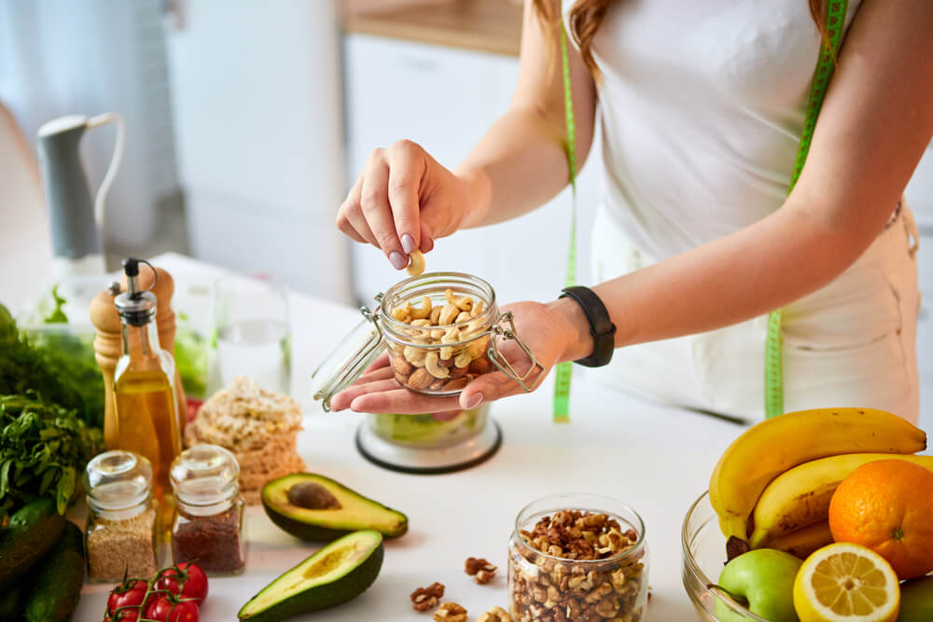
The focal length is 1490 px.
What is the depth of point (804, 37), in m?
1.179
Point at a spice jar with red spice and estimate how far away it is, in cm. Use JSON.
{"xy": [208, 510], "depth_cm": 110.4}
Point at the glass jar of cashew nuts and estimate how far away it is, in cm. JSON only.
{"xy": [427, 338], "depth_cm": 102.8}
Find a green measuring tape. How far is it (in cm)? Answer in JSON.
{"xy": [571, 255], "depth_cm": 138.1}
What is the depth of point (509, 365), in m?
1.060
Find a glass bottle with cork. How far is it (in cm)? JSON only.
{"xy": [146, 386], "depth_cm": 114.2}
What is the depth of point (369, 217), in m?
1.087
